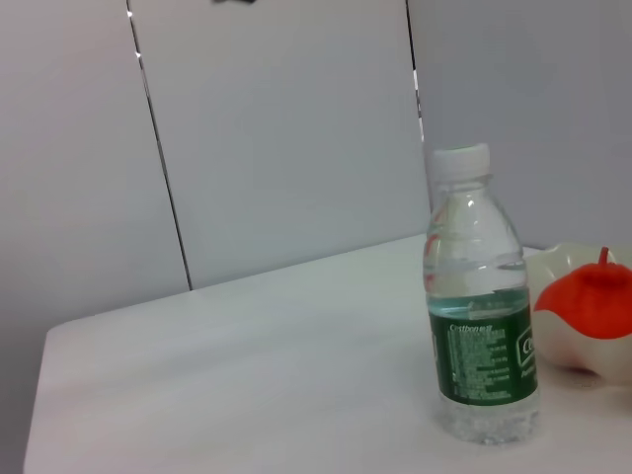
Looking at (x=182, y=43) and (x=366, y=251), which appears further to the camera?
(x=366, y=251)

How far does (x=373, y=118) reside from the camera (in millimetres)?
913

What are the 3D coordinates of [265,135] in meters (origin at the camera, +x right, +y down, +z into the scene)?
(-0.083, -0.147, 0.858)

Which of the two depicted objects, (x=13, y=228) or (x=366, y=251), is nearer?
(x=13, y=228)

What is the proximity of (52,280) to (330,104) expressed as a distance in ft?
1.49

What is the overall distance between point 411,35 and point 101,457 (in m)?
0.73

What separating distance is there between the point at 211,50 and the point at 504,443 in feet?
2.12

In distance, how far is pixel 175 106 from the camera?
2.657 feet

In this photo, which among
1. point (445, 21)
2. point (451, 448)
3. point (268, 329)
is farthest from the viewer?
point (445, 21)

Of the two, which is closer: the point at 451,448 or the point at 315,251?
the point at 451,448

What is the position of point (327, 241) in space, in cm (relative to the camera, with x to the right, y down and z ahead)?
(0.7, 0.5, 91.5)

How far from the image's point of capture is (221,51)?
820 mm

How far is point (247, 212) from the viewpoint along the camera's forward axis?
86.5cm

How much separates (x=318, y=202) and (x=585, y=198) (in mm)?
373

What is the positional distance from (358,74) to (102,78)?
0.36 metres

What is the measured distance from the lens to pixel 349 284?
0.75 metres

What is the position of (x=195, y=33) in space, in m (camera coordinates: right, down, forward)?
(-0.171, -0.274, 0.805)

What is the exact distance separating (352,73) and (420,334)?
1.566ft

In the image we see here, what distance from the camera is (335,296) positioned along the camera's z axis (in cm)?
70.8

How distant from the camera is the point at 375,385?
1.514ft

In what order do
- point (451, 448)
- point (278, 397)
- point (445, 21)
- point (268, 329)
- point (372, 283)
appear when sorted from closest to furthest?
point (451, 448) → point (278, 397) → point (268, 329) → point (372, 283) → point (445, 21)

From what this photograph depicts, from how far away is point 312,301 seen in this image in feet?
2.31

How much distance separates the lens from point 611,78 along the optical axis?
0.62m
